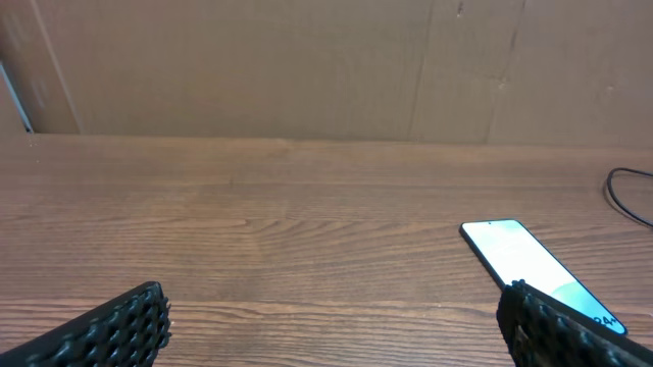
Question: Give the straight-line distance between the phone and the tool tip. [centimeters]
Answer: About 31.5 cm

